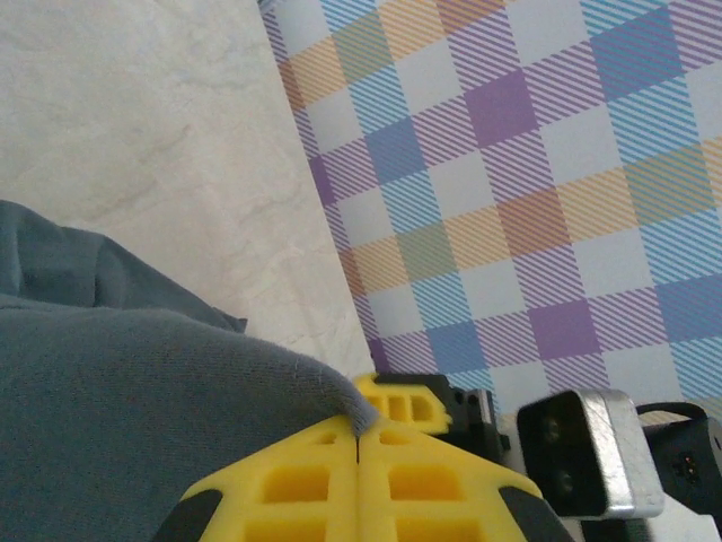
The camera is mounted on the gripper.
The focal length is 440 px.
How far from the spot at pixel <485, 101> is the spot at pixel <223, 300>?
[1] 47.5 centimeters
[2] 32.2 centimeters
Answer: 1
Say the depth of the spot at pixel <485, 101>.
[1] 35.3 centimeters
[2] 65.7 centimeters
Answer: 2
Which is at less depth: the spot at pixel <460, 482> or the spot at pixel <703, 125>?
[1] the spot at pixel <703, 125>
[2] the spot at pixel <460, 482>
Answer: 2
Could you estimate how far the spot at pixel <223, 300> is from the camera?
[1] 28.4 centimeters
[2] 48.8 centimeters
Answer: 2
